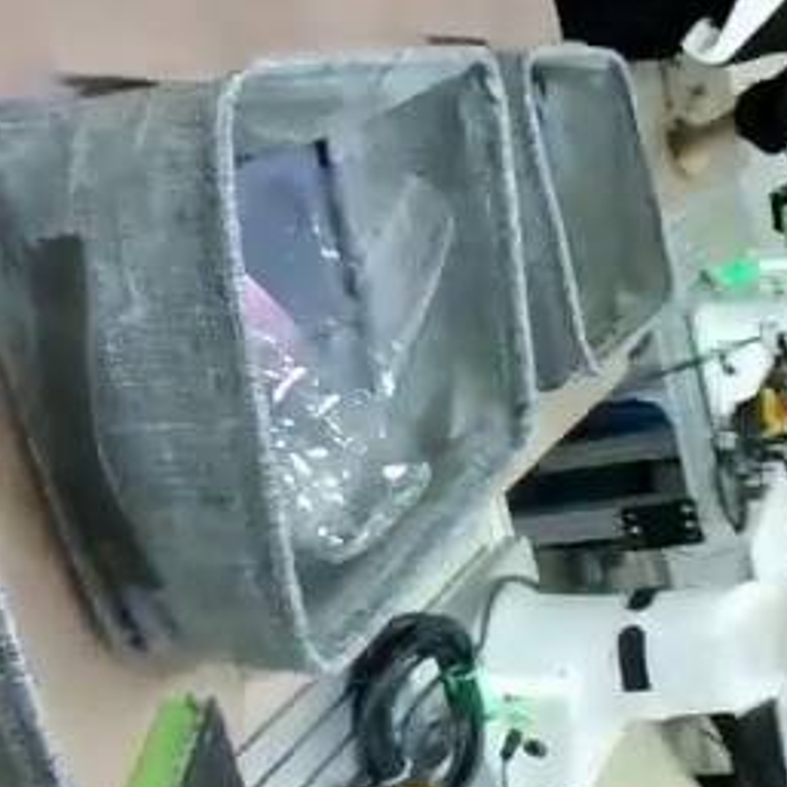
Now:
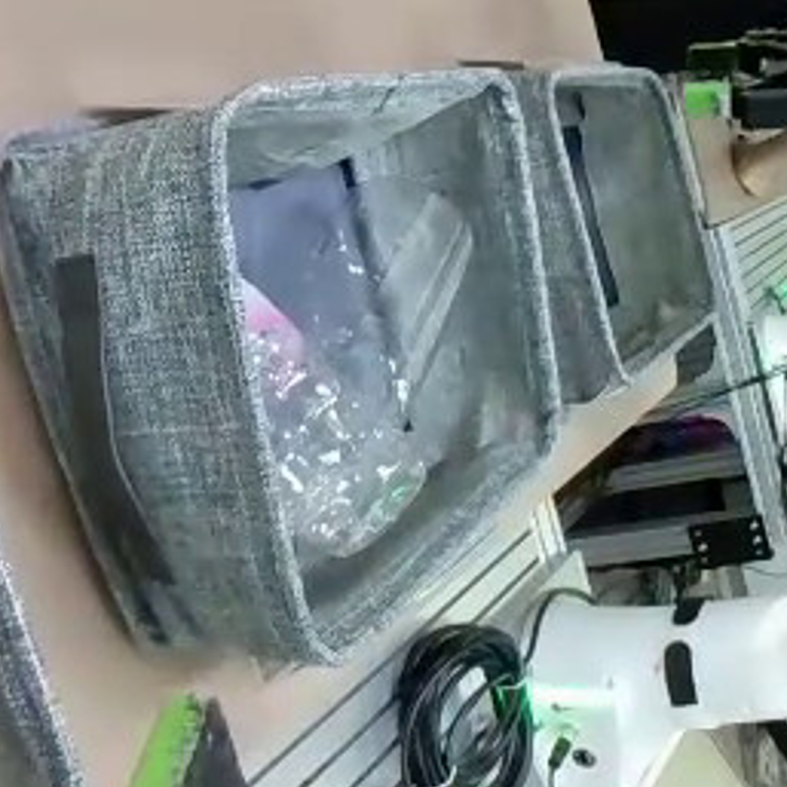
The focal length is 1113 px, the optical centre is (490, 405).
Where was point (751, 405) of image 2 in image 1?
[686, 389]
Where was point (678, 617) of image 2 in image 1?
[631, 604]
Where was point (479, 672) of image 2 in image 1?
[432, 662]
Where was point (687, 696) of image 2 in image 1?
[640, 685]
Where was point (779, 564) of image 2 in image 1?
[707, 548]
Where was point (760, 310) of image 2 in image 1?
[696, 294]
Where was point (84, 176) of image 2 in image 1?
[69, 149]
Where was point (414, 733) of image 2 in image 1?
[370, 726]
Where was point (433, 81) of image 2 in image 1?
[426, 58]
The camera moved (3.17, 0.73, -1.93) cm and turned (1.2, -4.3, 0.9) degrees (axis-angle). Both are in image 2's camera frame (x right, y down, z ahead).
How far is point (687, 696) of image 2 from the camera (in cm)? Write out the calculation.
In image 1: (640, 685)
Lens distortion: too large to triangulate
Depth ≈ 91.5 cm
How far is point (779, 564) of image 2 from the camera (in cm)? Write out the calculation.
In image 1: (707, 548)
Lens distortion: too large to triangulate
Depth ≈ 212.8 cm
